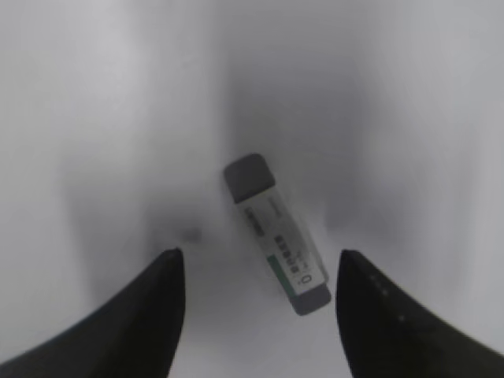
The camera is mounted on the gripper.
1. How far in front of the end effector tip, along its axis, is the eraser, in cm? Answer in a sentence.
The forward distance from the fingertips along the gripper's pointing direction to the eraser is 2.0 centimetres.
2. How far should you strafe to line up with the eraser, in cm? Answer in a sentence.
For the fingers to line up with the eraser, the hand should shift 0.6 centimetres right.
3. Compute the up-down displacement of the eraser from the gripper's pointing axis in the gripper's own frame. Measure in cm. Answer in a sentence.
In gripper coordinates, the vertical delta from the gripper's pointing axis to the eraser is 0.4 centimetres up.
